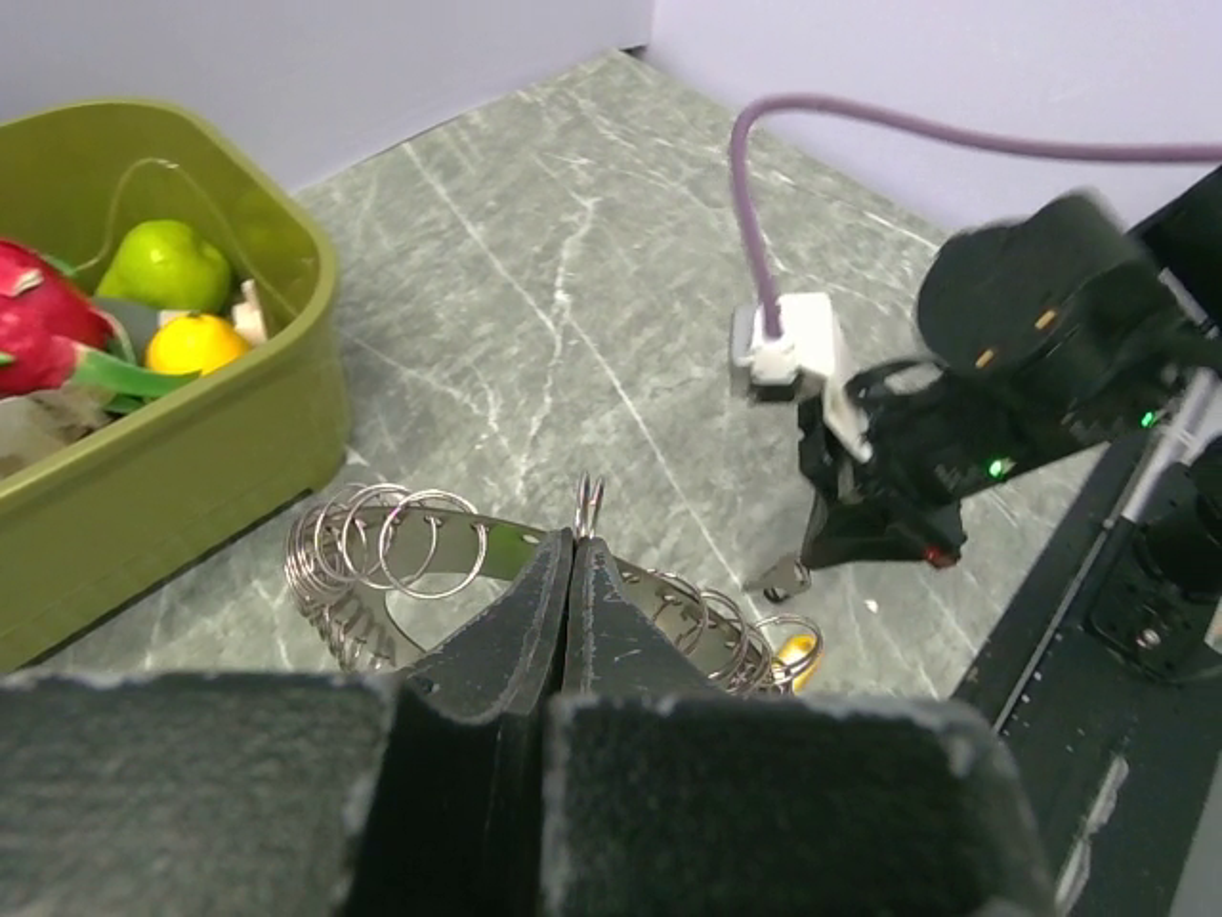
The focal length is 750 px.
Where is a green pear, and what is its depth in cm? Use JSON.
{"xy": [167, 268], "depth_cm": 52.4}
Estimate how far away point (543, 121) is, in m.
0.82
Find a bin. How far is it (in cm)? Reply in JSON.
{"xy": [111, 514], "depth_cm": 38.9}
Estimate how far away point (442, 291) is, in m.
0.66
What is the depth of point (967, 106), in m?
0.74
